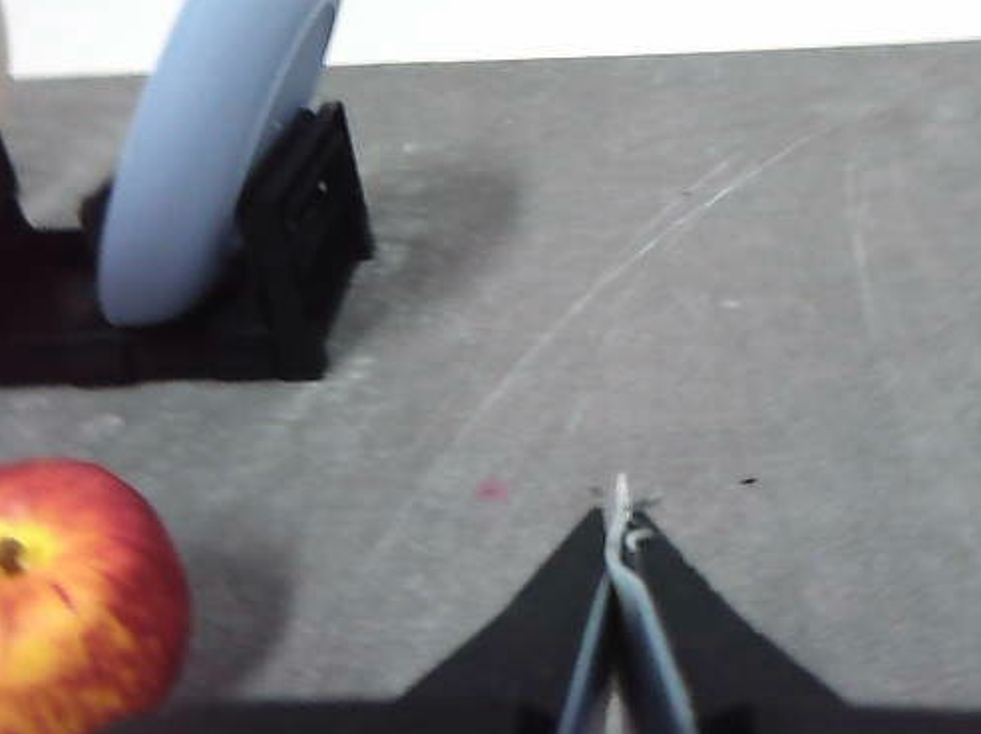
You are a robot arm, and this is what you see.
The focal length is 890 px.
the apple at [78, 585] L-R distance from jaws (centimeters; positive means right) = -12.2
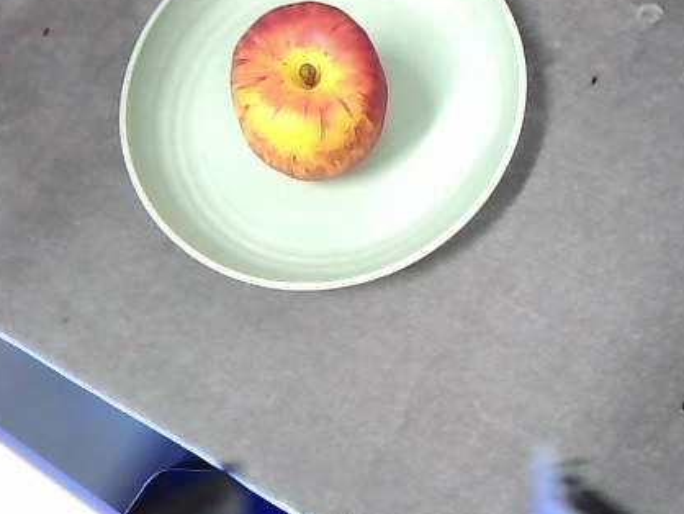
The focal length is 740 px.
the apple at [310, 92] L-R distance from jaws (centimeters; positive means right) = -3.5
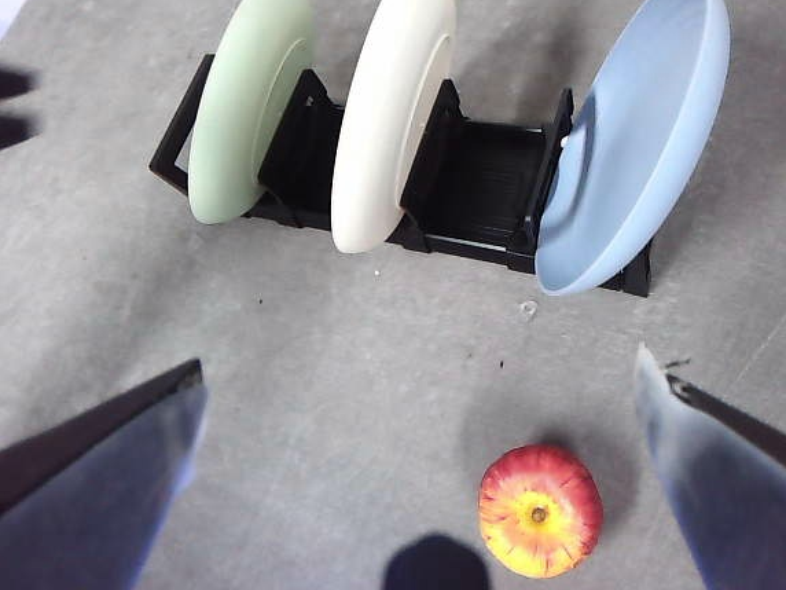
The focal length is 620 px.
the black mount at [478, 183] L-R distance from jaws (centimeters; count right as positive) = +4.2
